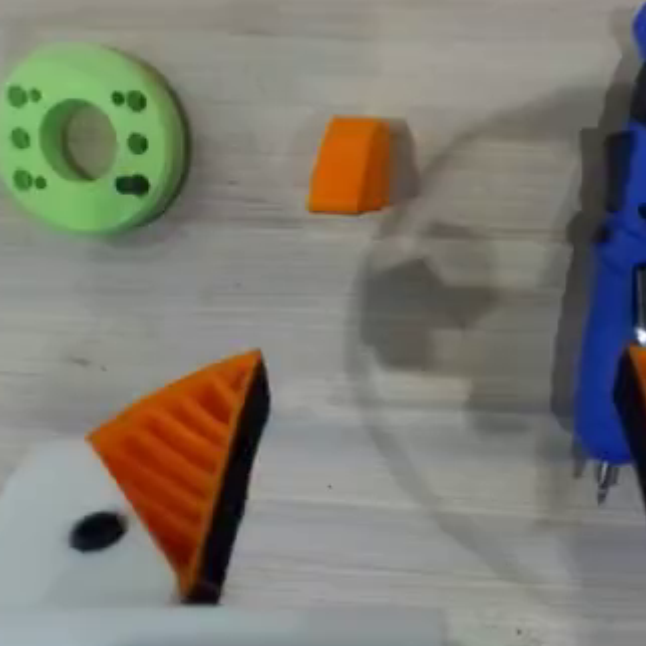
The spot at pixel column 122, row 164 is 0.021 metres above the work surface.
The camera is 0.364 metres above the work surface.
